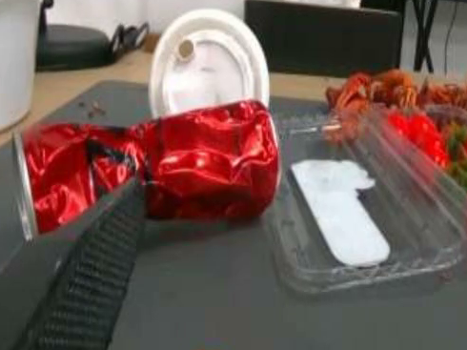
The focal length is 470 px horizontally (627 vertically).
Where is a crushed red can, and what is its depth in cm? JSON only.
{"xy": [206, 163], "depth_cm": 24.9}
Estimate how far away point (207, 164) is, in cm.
25.0
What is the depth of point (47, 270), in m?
0.079
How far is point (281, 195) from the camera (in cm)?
31.3
